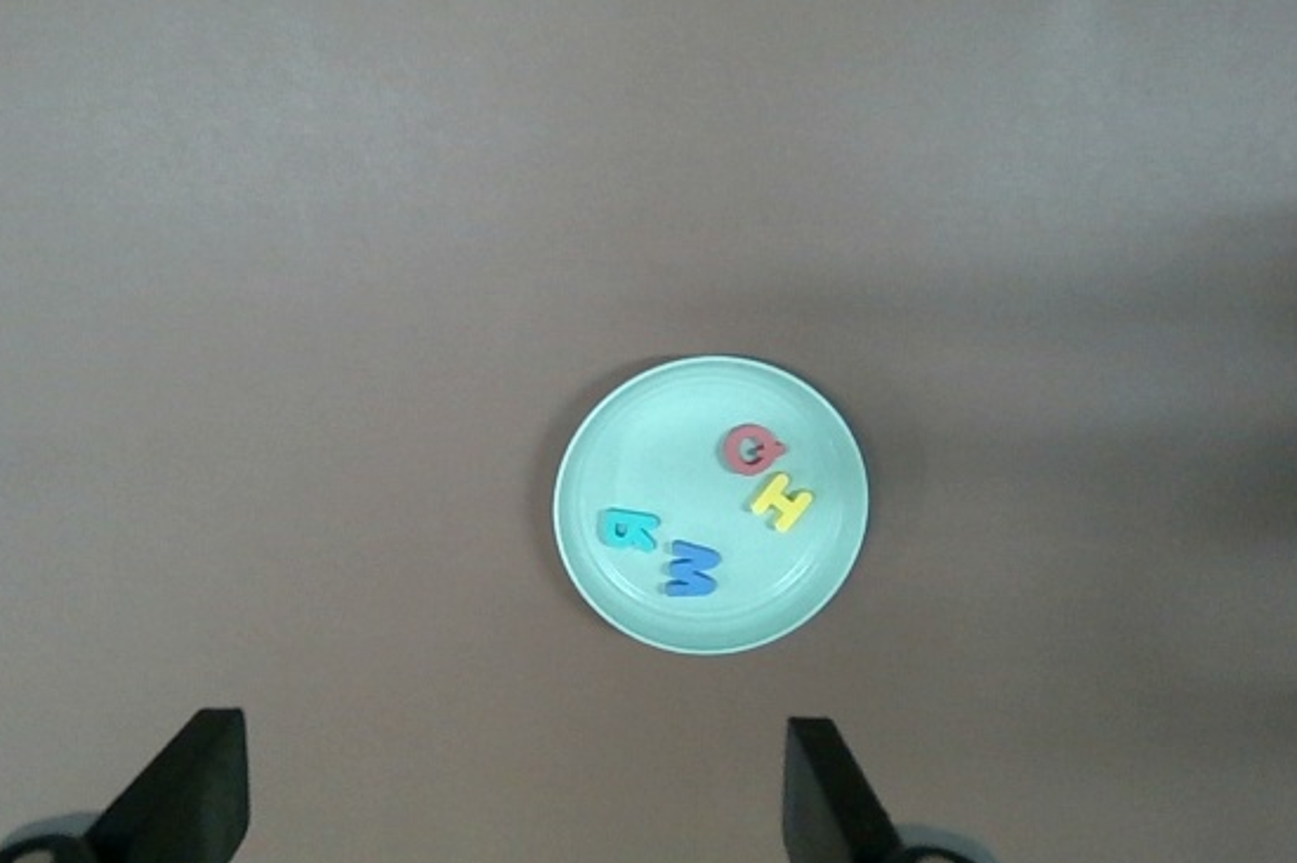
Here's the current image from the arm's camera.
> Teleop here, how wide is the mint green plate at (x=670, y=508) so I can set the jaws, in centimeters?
19.9 cm wide.
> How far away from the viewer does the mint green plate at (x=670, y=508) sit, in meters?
Looks like 0.605 m.
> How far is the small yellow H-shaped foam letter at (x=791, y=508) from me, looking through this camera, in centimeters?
Roughly 59.7 cm.
